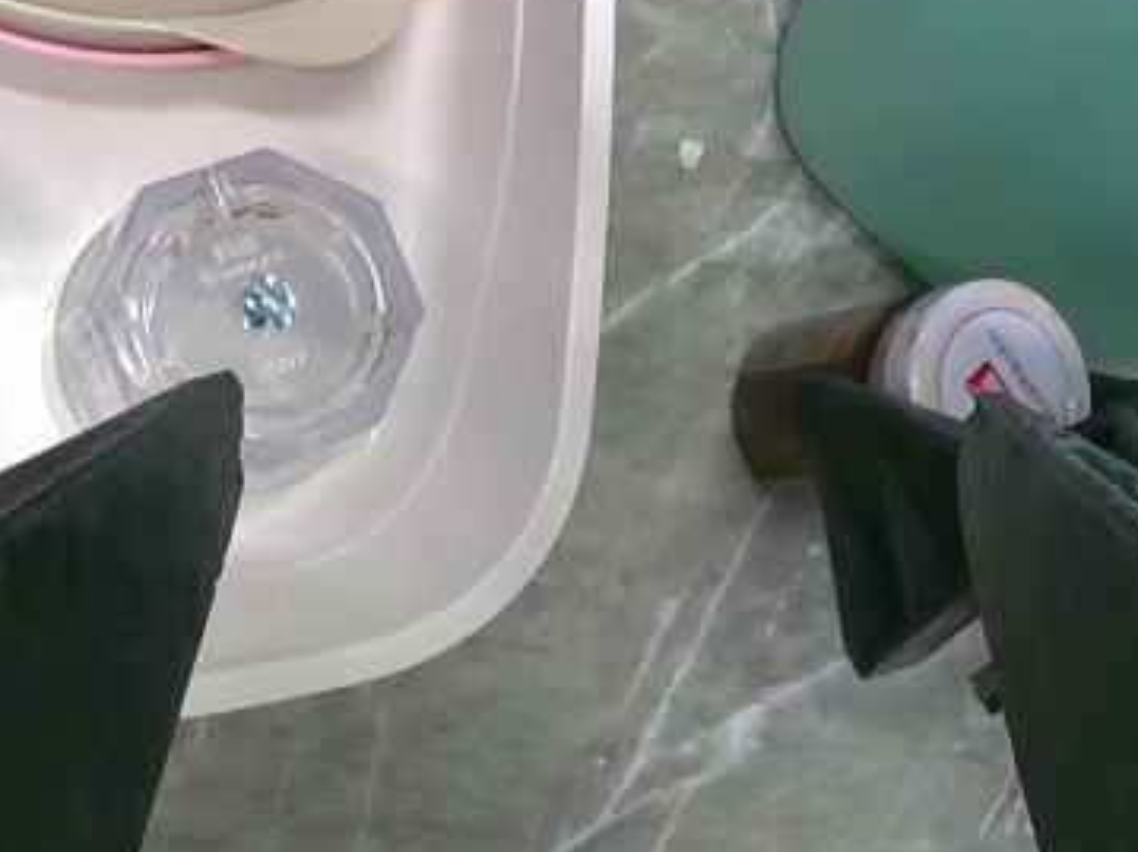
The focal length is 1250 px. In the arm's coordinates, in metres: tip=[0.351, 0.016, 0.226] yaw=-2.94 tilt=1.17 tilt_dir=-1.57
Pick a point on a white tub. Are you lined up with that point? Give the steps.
White tub: pixel (378, 565)
Going straight down, the gripper lands at: (290, 491)
Offset right in the picture ≈ 0.018 m
Offset up in the picture ≈ -0.018 m
Picture right, in the arm's axes = (cos(yaw), sin(yaw)) = (cos(-2.94), sin(-2.94)) = (-0.980, -0.200)
Picture up, in the arm's axes = (-sin(yaw), cos(yaw)) = (0.200, -0.980)
Move = offset right · picture right + offset up · picture up = 0.018 · (-0.980, -0.200) + (-0.018) · (0.200, -0.980) = (-0.021, 0.014) m
Target = tip + move = (0.351, 0.016) + (-0.021, 0.014) = (0.330, 0.030) m
Length of the move = √((-0.021)² + 0.014²) = 0.025 m
Lined up (within 0.02 m)? 0.025 ≥ 0.02, so no
